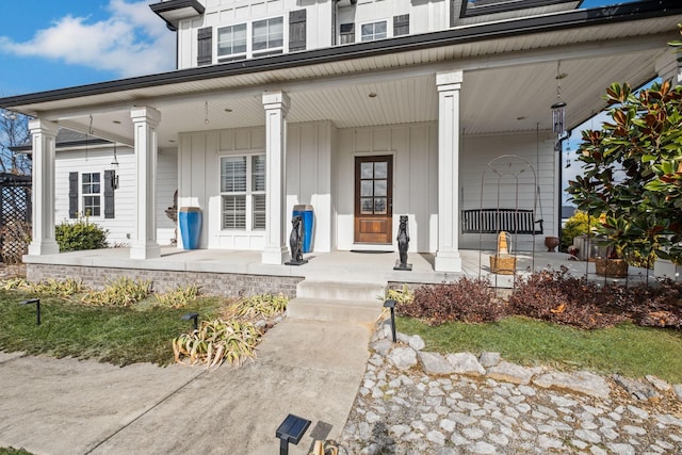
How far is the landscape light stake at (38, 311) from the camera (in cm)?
375.2
